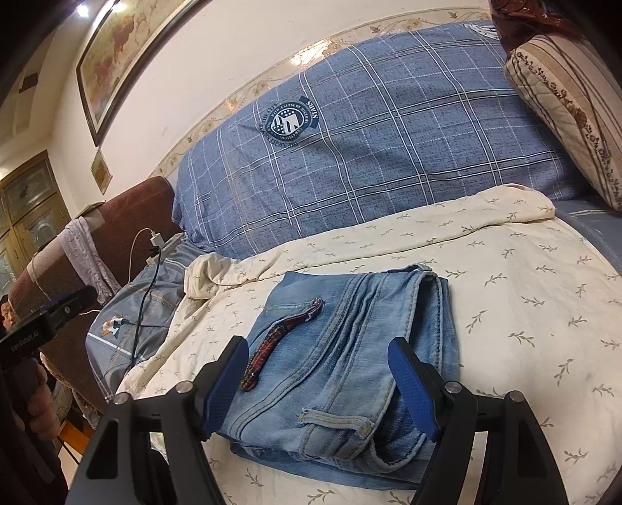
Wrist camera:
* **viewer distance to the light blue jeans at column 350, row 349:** 19.2 centimetres
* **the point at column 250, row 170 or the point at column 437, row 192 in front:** The point at column 437, row 192
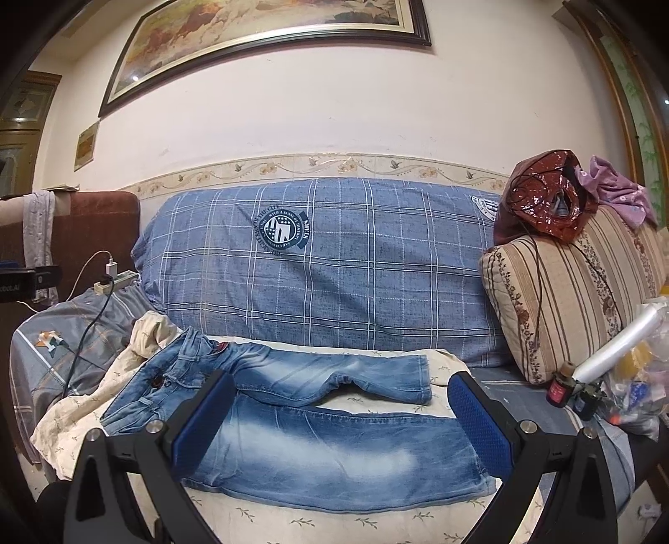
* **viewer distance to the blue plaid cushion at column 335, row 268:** 63.2 centimetres
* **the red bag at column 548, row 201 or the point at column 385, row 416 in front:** The point at column 385, row 416
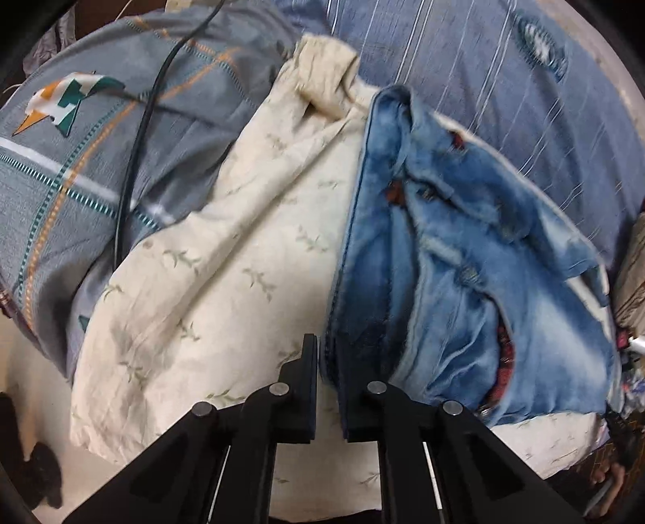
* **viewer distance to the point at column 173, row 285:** 12.3 centimetres
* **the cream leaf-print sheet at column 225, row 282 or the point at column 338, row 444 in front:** The point at column 338, row 444
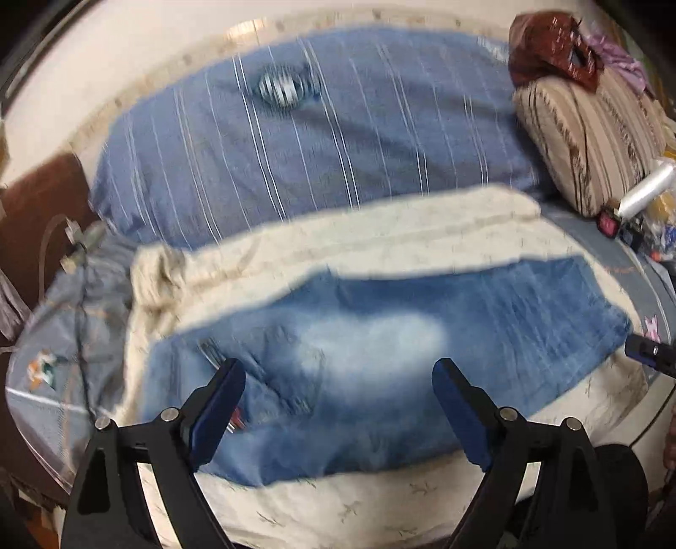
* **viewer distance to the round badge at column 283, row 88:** 40.3 centimetres
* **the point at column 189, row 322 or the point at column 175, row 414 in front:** The point at column 175, row 414
